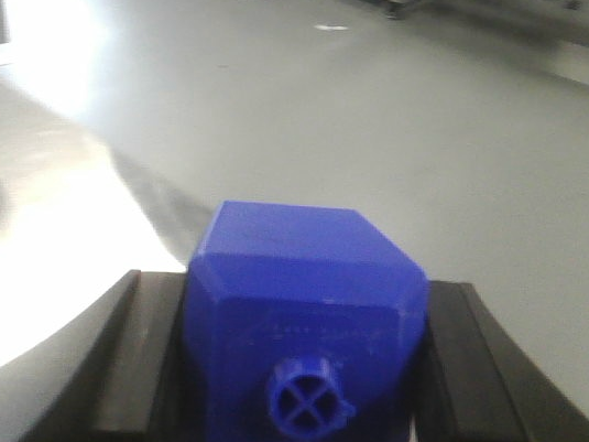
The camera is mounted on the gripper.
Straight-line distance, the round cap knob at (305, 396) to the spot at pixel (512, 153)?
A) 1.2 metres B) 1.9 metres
B
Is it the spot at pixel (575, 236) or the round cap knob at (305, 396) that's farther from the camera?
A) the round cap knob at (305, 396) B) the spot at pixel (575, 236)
B
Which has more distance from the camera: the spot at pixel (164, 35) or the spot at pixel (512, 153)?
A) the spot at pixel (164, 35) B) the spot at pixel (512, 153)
A
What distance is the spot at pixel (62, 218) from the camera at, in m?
0.4 metres
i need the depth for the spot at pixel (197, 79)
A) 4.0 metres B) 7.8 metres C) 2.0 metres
C
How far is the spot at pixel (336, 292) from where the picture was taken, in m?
0.1 metres
